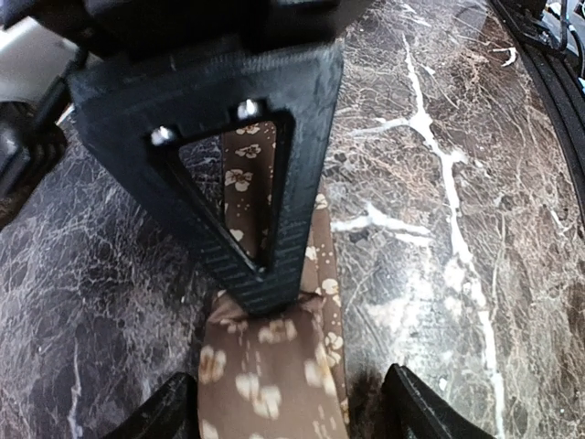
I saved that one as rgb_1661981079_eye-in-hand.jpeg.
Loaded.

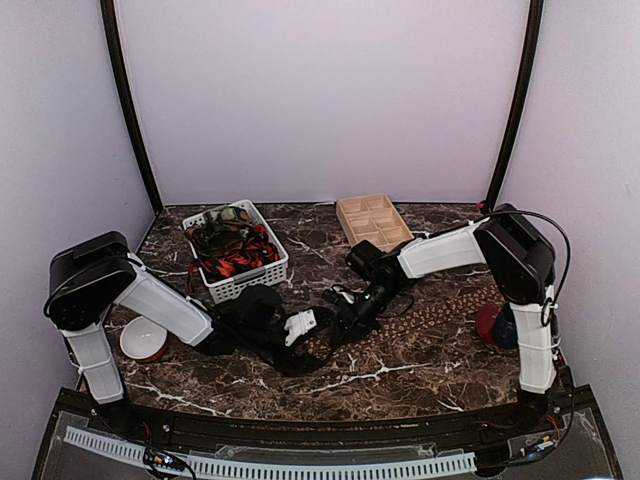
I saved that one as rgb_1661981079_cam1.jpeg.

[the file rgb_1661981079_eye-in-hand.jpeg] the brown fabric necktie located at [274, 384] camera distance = 2.8 inches
